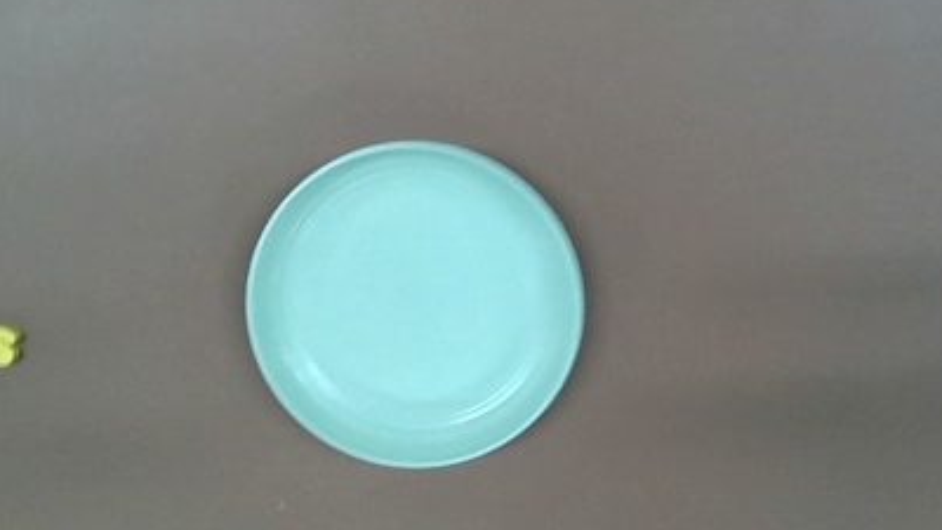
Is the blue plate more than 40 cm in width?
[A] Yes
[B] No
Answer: [B]
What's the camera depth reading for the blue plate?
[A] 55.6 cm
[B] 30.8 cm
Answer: [A]
